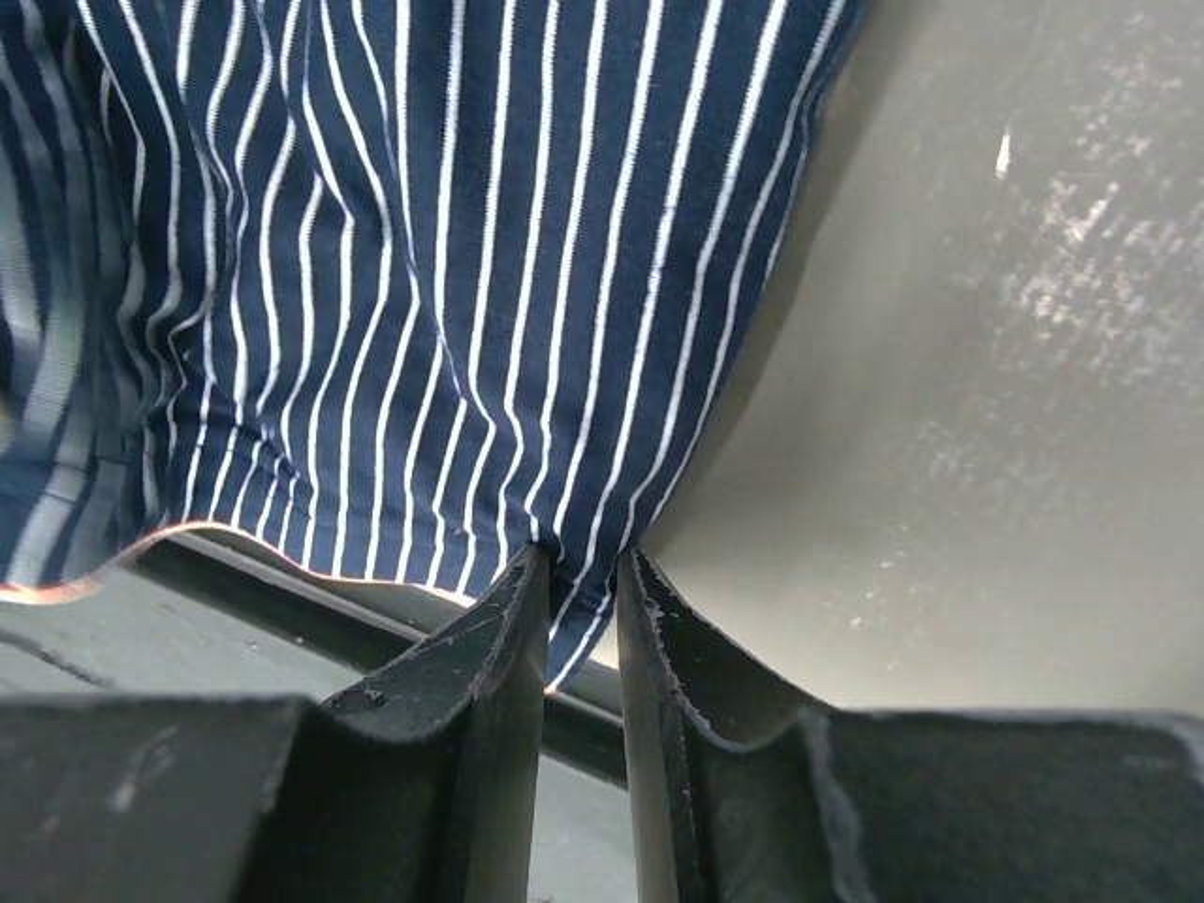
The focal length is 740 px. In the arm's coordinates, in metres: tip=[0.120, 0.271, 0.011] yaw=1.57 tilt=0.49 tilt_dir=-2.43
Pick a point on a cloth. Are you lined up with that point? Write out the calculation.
Cloth: at (382, 286)
Spot straight below the gripper: (583, 557)
Error right in the image ≈ -0.037 m
Error up in the image ≈ 0.052 m
Image right, in the arm's axes = (cos(yaw), sin(yaw)) = (cos(1.57), sin(1.57)) = (0.001, 1.000)
Image up, in the arm's axes = (-sin(yaw), cos(yaw)) = (-1.000, 0.001)
Move = error right × image right + error up × image up = -0.037 × (0.001, 1.000) + 0.052 × (-1.000, 0.001) = (-0.052, -0.037) m
Target = tip + move = (0.120, 0.271) + (-0.052, -0.037) = (0.068, 0.234) m
Distance to move = √((-0.052)² + (-0.037)²) = 0.064 m
Lined up (within 0.02 m)? 0.064 ≥ 0.02, so no
